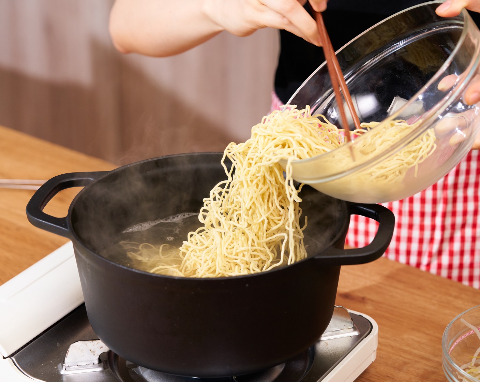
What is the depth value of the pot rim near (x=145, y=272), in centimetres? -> 63 centimetres
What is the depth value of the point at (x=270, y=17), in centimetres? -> 82 centimetres
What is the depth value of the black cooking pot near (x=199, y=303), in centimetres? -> 64 centimetres
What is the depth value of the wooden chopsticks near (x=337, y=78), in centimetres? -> 75 centimetres
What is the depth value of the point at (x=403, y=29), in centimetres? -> 81 centimetres
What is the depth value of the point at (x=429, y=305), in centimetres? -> 87 centimetres
